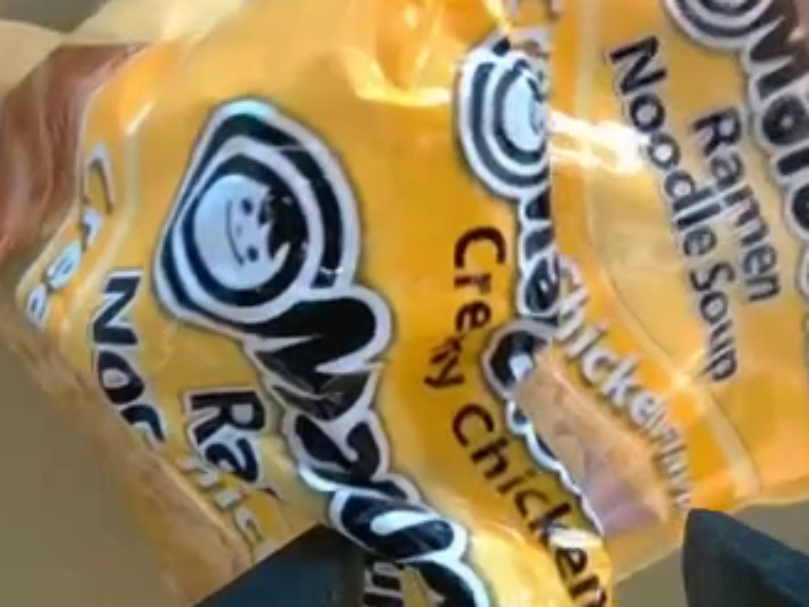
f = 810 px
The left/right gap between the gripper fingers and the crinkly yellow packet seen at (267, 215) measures 0.033 meters left.
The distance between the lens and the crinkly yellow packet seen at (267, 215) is 0.089 meters.
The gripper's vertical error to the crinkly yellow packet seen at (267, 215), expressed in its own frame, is 0.045 meters up.
